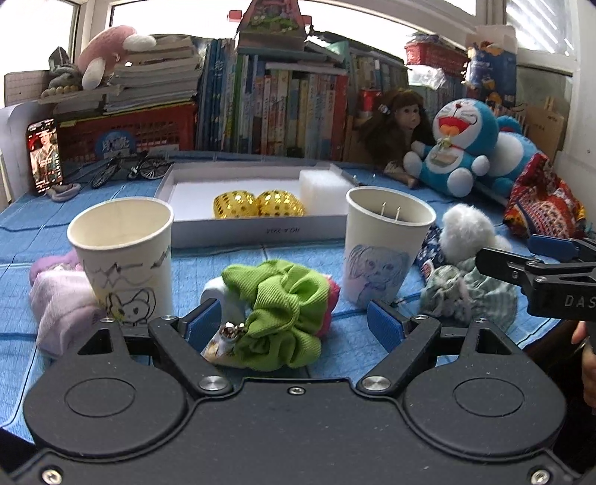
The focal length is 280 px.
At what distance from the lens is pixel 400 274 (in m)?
0.216

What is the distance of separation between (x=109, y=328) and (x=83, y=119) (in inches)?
23.22

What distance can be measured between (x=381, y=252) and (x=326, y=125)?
55.0cm

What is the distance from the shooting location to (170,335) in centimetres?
8.1

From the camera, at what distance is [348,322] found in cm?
21.8

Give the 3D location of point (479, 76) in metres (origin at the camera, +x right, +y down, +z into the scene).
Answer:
(0.637, -0.550, 0.693)

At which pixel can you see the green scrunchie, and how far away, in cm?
(281,306), 15.9 cm

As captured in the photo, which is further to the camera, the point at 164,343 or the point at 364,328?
the point at 364,328

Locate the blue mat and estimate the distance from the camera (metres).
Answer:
[354, 336], 0.205 metres

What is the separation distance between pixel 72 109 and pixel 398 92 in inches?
29.74

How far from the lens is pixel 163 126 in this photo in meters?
0.517

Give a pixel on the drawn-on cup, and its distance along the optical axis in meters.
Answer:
(386, 250), 0.202 meters

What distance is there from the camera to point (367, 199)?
245 millimetres

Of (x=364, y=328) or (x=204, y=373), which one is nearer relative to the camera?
(x=204, y=373)

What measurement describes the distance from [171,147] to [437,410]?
622 mm

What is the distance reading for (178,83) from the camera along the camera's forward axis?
476 mm

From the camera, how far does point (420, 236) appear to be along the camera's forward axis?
198mm

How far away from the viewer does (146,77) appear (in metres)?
0.445

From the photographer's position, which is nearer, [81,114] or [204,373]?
[204,373]

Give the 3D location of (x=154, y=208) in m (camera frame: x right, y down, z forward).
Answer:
(-0.102, -0.019, 0.181)
